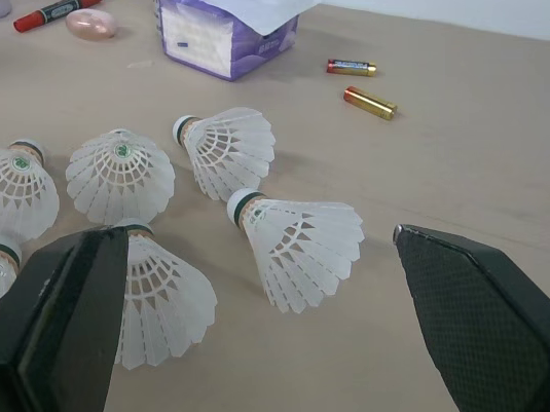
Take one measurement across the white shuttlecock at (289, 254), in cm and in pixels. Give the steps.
Physical size ≈ 5.6 cm
Edges: (281, 310), (298, 202)
Size in the image = √((298 - 281)² + (310 - 202)²) = 109 px
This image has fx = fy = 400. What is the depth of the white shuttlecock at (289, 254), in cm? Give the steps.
Distance from the camera = focal length · physical size / size in the image = 400 · 5.6 / 109 = 20.6 cm
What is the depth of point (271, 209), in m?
0.22
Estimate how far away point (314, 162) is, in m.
0.30
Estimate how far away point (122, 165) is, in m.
0.26
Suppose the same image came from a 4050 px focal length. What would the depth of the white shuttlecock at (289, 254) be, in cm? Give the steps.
Distance from the camera = focal length · physical size / size in the image = 4050 · 5.6 / 109 = 208.1 cm
